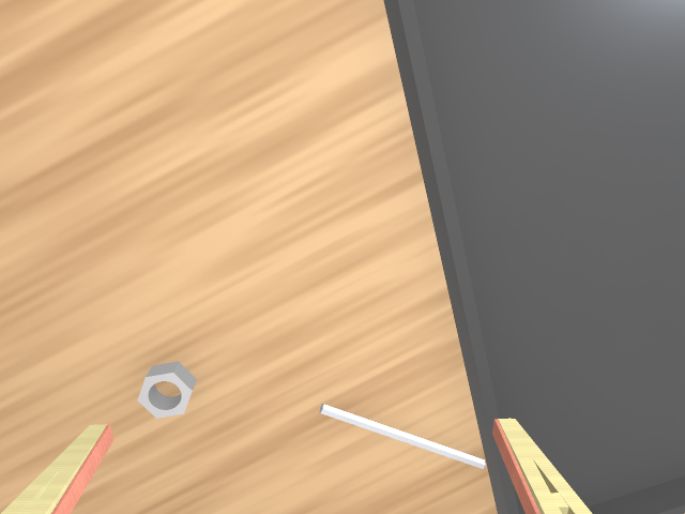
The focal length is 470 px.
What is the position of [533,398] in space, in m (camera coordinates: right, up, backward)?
(0.059, -0.044, -0.146)

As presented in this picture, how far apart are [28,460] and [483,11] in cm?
17.4

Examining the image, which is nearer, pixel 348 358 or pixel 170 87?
pixel 170 87

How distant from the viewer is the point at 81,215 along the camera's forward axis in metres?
0.120

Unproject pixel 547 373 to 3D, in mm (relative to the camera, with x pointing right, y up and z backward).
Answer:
(62, -35, -144)

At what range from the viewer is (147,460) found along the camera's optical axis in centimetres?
14.0

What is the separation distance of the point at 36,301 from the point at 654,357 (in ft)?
0.590

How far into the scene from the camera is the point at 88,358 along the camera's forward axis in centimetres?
13.0

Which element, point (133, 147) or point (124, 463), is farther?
point (124, 463)

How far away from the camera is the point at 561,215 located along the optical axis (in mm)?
131

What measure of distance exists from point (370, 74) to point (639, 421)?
13.7 centimetres

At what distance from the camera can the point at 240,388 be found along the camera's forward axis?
13.7 centimetres

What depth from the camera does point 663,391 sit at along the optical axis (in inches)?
5.90

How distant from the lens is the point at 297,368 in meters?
0.138

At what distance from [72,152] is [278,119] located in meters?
0.051

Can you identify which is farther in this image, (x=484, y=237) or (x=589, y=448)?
(x=589, y=448)

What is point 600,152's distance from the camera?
0.419ft
